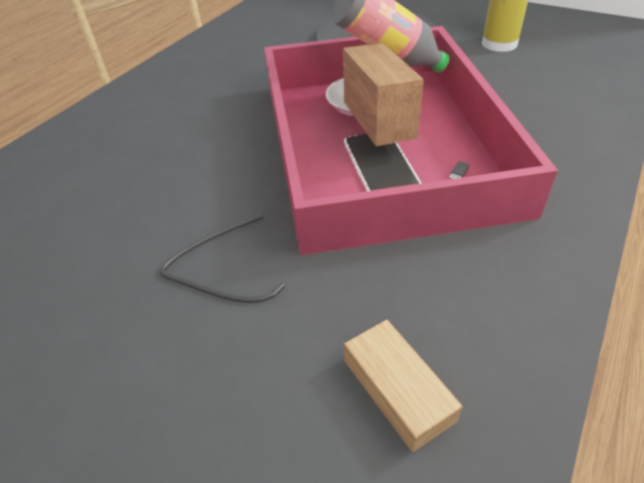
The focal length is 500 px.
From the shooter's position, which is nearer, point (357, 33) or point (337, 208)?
point (337, 208)

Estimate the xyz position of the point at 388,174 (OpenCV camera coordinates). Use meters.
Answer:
(0.090, -0.090, 0.680)

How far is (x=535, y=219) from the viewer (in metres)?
0.622

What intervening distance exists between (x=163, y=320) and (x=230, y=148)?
314mm

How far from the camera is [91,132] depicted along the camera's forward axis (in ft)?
2.654

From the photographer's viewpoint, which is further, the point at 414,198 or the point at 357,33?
the point at 357,33

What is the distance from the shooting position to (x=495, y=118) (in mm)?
678

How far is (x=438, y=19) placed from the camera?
104.3 centimetres

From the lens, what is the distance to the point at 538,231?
0.608m

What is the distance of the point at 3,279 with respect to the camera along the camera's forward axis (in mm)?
596

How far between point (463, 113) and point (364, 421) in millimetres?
522

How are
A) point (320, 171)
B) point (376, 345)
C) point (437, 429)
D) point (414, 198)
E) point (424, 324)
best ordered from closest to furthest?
point (437, 429)
point (376, 345)
point (424, 324)
point (414, 198)
point (320, 171)

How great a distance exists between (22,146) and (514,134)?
72.8 centimetres

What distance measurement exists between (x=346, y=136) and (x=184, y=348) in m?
0.405

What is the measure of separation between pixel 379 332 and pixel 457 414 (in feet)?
0.325

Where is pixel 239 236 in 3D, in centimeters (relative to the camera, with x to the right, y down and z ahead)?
(-10.2, -0.6, 62.6)

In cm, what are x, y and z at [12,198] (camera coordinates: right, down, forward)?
(-43.0, -5.9, 70.1)

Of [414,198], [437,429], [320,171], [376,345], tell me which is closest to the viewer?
[437,429]

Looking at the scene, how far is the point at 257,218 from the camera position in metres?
0.641

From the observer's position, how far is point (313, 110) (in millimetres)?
817

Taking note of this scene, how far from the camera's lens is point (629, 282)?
5.421ft

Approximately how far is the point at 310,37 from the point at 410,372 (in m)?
0.777
